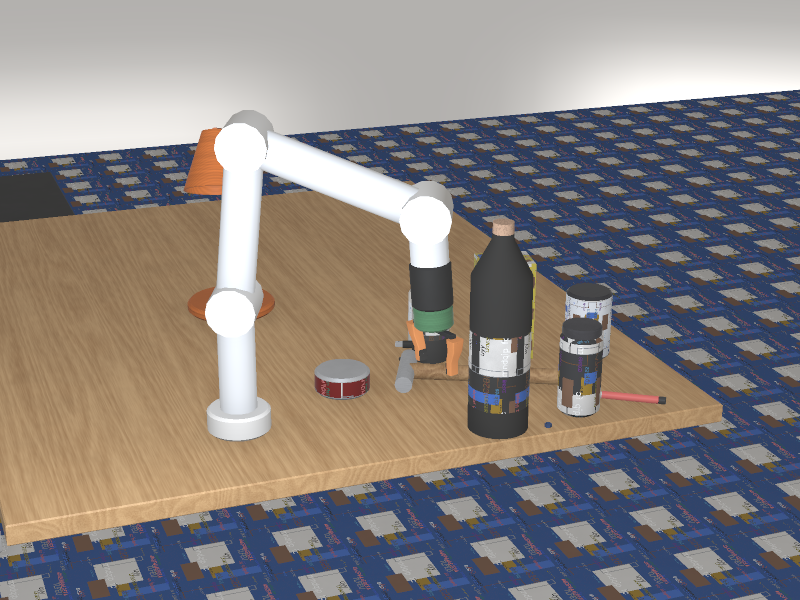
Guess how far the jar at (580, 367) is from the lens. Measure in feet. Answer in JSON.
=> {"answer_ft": 6.9}
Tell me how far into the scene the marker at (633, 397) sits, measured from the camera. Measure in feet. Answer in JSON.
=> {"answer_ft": 7.2}
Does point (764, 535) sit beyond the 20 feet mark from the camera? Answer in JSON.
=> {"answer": false}
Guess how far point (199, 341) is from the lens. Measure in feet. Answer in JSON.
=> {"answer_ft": 7.9}
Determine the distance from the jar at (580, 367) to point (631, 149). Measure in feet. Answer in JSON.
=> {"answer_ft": 15.0}
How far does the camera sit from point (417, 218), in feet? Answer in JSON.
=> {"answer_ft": 6.3}
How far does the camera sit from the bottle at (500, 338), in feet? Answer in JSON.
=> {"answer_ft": 6.6}
